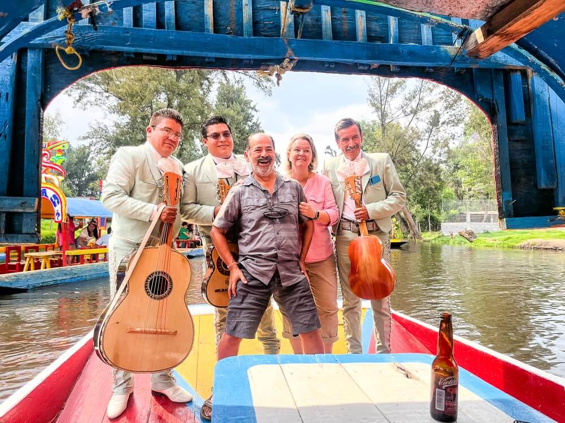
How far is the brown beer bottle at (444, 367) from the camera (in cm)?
123.6
